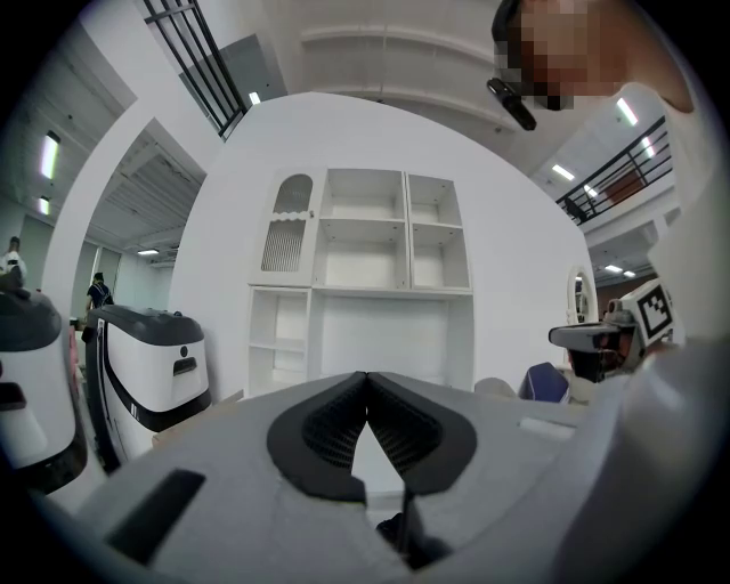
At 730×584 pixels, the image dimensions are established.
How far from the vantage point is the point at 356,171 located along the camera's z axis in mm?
811

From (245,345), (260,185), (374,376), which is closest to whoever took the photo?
(374,376)

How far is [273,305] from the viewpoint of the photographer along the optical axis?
0.849 metres

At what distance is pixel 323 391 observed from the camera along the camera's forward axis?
0.082 metres

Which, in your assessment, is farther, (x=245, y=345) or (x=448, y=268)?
(x=448, y=268)

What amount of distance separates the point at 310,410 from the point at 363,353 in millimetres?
864

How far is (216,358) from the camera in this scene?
0.830 meters

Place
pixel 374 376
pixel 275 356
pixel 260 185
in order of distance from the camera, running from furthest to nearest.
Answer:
pixel 260 185 → pixel 275 356 → pixel 374 376

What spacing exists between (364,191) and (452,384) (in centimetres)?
119.7

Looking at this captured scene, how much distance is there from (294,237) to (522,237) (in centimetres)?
160.4

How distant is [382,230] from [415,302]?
42.5 centimetres

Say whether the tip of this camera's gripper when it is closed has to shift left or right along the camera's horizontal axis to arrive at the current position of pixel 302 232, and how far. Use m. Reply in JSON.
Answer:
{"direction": "left", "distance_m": 0.282}

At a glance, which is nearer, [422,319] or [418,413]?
[418,413]

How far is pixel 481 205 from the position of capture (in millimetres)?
1080

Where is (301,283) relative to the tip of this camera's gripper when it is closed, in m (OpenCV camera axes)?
(-0.264, -0.077, 0.553)

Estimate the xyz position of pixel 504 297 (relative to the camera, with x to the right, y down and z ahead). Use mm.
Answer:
(921, 51, 960)

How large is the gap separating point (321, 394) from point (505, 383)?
4.114ft

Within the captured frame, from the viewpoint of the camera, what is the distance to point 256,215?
100.4 centimetres

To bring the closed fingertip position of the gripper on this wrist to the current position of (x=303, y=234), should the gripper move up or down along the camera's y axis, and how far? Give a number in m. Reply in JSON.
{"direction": "up", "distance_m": 0.292}

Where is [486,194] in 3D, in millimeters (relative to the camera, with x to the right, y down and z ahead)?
(962, -759, 1105)

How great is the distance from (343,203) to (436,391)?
1112mm

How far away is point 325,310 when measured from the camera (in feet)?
2.990

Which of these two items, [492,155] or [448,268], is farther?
[492,155]

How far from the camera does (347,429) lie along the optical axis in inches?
3.27

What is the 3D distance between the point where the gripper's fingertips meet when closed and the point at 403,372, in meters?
0.869

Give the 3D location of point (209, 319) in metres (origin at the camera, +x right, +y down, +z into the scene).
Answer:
(-1.007, 0.197, 0.874)

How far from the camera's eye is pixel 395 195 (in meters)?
0.966
